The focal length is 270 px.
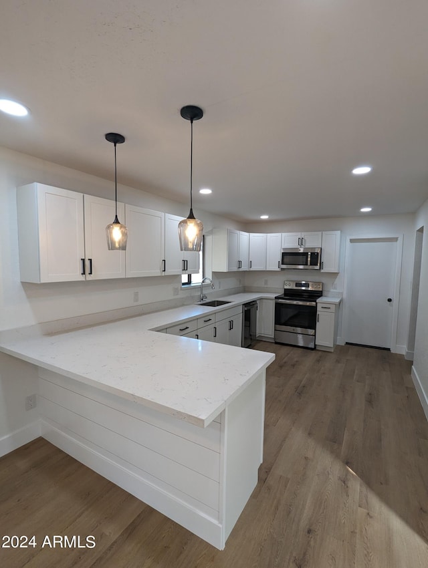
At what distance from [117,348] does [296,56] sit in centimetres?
202

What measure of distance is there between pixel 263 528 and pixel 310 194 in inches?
131

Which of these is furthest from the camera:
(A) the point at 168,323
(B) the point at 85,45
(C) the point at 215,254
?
(C) the point at 215,254

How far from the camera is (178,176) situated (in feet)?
9.10

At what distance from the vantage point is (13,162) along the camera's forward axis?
217 cm

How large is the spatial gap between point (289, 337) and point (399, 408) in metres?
2.26

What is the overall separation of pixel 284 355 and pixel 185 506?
3393 millimetres

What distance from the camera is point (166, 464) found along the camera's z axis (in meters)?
1.67

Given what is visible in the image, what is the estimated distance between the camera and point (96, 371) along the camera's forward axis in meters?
1.63

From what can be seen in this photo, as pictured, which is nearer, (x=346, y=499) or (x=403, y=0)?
(x=403, y=0)

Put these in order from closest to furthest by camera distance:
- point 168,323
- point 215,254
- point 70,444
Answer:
point 70,444
point 168,323
point 215,254

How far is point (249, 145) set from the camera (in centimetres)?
202

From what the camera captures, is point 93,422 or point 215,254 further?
point 215,254

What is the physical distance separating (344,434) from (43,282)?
9.87 feet

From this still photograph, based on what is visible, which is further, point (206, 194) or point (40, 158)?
point (206, 194)

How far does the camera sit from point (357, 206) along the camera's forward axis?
409 centimetres

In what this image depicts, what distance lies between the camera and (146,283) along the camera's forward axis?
3.52 m

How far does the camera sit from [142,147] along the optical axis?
206 cm

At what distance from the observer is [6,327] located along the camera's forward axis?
2170 millimetres

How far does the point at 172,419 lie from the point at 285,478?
3.61 feet

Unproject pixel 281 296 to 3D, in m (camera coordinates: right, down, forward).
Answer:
(1.36, 0.25, 5.46)

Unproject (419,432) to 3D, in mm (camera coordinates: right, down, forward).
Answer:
(1972, 1427, 2607)

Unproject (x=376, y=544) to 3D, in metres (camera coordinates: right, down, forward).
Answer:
(0.93, 1.50, 1.56)
